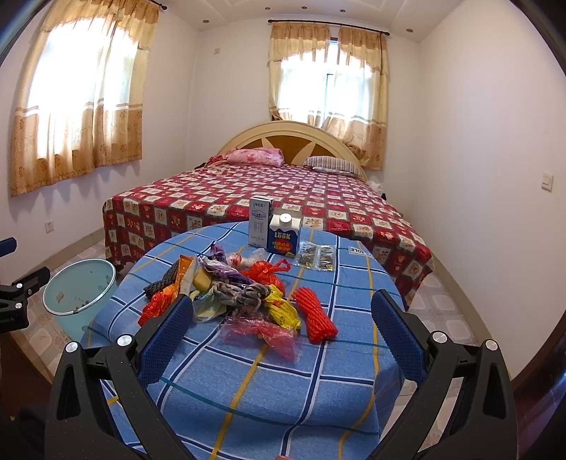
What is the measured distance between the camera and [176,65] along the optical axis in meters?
2.032

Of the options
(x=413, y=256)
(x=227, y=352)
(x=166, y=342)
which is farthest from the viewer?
(x=413, y=256)

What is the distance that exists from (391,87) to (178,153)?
9.947 ft

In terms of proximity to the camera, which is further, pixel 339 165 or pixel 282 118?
pixel 282 118

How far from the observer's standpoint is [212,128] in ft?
8.890

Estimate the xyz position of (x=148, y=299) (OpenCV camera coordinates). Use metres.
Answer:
(-0.235, 0.120, 0.328)

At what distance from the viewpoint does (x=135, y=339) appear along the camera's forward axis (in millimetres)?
62

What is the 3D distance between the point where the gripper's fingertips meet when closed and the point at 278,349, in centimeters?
17.9

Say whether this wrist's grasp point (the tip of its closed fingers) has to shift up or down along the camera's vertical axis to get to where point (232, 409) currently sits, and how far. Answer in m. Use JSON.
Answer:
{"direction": "down", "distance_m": 0.163}

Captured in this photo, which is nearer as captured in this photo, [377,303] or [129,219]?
[377,303]

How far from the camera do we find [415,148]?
2.265 meters

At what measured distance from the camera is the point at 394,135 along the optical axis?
7.540ft

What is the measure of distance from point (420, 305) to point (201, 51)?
13.241 ft

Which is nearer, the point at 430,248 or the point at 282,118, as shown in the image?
the point at 430,248

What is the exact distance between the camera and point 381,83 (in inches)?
81.48

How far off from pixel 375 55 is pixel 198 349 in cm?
326.0

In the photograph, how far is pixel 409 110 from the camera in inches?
83.38

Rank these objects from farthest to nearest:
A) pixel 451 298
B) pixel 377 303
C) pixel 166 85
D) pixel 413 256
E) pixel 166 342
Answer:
pixel 166 85, pixel 451 298, pixel 413 256, pixel 377 303, pixel 166 342

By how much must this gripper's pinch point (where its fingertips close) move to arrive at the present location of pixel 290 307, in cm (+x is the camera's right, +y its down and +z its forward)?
(1.6, 8.2, 20.1)

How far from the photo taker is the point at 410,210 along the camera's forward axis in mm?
2411

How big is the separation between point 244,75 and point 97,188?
2.284 metres

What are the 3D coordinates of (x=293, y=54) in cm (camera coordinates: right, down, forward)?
(17.9, -229.2, 212.3)

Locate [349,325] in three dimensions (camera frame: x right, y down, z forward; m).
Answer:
(0.115, 0.155, 0.327)

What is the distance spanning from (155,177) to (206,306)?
2629 millimetres

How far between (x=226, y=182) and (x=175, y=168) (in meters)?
1.853

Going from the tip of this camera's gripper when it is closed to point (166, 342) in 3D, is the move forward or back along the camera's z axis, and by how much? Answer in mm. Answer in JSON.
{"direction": "back", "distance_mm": 55}

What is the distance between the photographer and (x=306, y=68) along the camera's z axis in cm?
219.7
